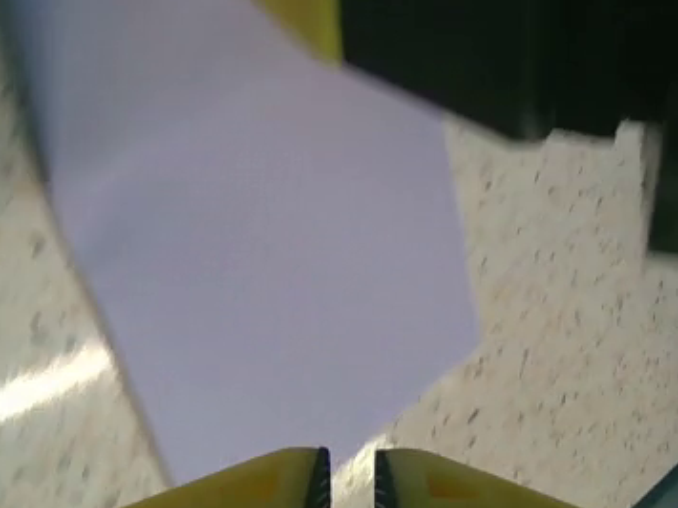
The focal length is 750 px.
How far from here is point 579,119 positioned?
113mm

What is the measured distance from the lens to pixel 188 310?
0.157 m

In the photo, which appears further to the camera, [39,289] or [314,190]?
[314,190]

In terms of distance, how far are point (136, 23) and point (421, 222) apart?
91mm

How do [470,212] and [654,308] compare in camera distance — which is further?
[654,308]

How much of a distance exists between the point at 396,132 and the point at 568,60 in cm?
7.6

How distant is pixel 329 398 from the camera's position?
7.48 inches

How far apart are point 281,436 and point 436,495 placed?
11.1 centimetres

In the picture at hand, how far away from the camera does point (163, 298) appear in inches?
6.02

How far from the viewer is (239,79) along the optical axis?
0.150 meters

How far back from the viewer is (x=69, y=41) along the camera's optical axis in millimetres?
128

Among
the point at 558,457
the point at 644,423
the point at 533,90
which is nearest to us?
the point at 533,90

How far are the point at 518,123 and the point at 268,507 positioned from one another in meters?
0.066

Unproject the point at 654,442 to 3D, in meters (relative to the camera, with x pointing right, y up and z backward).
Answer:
(0.134, -0.080, -0.319)

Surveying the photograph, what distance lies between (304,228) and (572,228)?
4.25 inches

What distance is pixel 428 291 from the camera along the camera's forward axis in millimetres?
204

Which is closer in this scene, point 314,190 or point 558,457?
point 314,190

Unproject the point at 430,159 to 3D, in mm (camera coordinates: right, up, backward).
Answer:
(24, 25, -191)

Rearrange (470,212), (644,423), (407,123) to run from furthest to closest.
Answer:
(644,423)
(470,212)
(407,123)

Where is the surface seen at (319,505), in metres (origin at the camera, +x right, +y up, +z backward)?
(-0.002, -0.027, -0.082)

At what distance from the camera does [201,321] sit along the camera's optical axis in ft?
0.525

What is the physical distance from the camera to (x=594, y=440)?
285mm
